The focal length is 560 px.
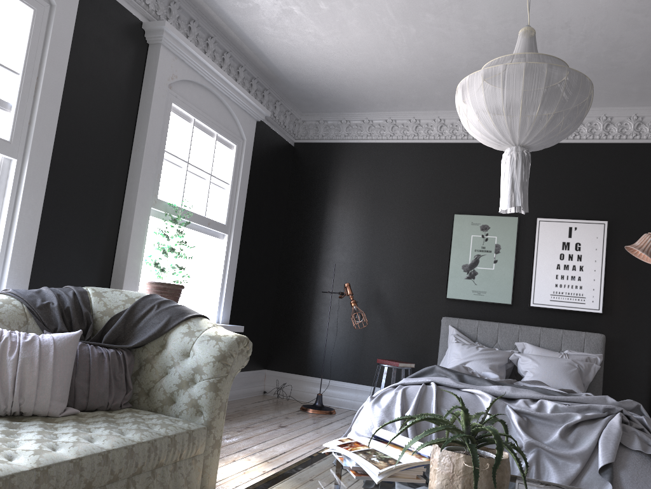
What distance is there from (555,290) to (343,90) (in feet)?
11.4

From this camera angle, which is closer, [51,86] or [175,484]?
[175,484]

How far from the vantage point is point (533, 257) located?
21.8 feet

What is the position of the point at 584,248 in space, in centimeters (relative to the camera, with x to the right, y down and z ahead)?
(298, -9, 648)

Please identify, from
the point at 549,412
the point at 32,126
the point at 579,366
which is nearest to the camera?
the point at 32,126

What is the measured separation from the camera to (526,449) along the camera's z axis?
3.84 meters

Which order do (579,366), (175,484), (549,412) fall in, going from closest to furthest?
(175,484), (549,412), (579,366)

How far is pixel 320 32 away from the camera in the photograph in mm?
5616

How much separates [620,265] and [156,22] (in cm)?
545

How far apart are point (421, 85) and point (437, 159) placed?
3.59ft

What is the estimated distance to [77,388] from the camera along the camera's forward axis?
3070 millimetres

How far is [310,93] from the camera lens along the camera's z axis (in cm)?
719

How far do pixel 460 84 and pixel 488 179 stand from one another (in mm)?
3857

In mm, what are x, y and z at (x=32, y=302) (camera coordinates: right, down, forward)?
(-1702, 268, 3269)

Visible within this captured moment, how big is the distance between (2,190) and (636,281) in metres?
6.21

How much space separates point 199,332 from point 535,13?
388 centimetres

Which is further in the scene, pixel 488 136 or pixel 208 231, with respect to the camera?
pixel 208 231

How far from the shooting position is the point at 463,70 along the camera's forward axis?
607 centimetres

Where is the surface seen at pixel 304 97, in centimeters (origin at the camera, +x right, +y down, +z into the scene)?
(-28, -206, 732)

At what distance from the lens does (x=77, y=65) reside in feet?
14.0

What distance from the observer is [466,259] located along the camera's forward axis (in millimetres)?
6920

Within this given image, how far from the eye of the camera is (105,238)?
15.3 feet

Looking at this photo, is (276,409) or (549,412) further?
(276,409)
